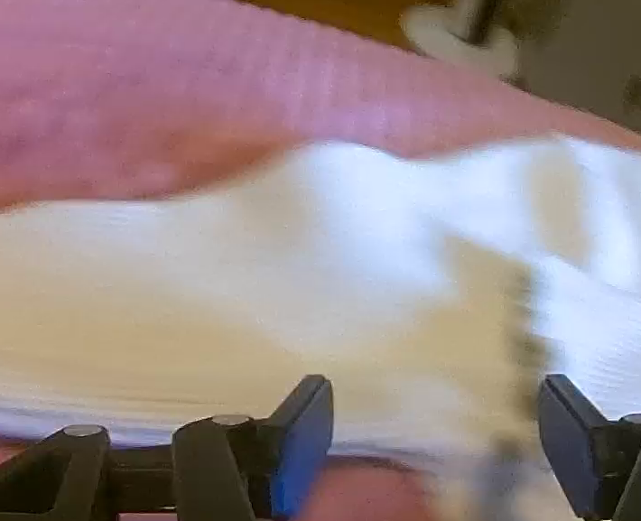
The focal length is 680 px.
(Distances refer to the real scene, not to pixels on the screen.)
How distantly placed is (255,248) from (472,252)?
0.254ft

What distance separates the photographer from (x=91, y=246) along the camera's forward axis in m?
0.213

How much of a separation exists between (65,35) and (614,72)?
112.7cm

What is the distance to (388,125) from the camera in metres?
0.294

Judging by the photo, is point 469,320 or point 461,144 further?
point 461,144

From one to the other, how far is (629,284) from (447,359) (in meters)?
0.103

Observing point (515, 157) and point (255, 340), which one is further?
point (515, 157)

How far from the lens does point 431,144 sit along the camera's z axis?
29.1cm

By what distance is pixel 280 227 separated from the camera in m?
0.229

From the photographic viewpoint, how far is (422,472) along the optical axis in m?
0.191

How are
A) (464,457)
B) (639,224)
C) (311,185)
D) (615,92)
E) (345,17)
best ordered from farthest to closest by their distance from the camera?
(345,17) → (615,92) → (639,224) → (311,185) → (464,457)

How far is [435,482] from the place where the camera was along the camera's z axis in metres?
0.189

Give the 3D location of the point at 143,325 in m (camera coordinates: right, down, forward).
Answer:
(-0.054, 0.020, 0.198)

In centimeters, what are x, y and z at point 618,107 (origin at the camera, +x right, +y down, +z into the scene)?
(58.2, -30.2, 121.2)

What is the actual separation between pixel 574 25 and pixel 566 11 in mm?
33

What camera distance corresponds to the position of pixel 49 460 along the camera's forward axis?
96 mm

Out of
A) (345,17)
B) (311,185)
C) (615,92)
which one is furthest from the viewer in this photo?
(345,17)

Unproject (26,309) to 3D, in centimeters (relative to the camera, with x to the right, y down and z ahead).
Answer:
(-9.1, 1.5, 19.3)

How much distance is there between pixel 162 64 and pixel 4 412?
179mm

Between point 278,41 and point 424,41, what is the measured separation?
1.114 metres

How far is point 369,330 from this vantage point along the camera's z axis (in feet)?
0.680

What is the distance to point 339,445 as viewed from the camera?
0.613ft

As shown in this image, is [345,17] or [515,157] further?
[345,17]
